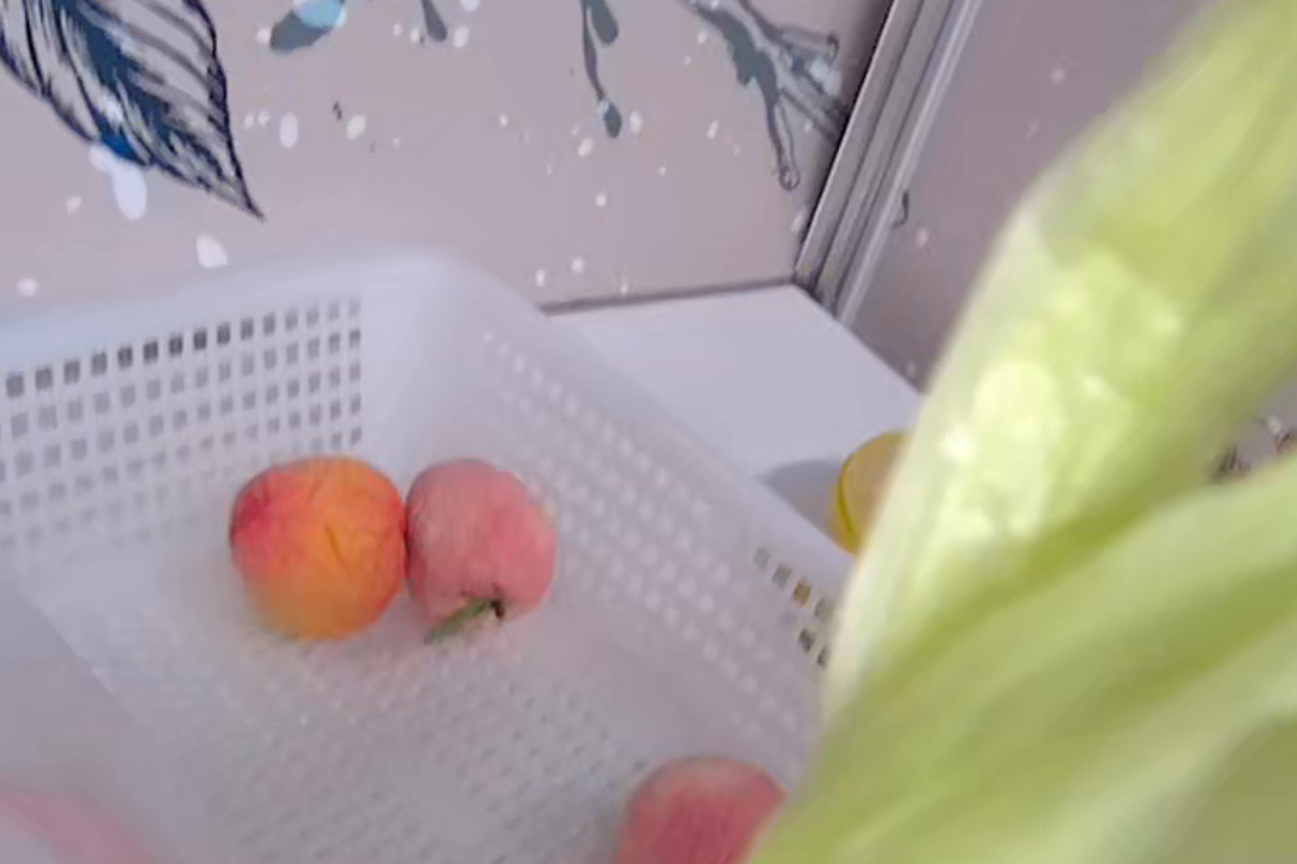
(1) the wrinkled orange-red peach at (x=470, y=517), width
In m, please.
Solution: 0.057 m
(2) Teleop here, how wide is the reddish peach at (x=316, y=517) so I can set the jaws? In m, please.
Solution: 0.062 m
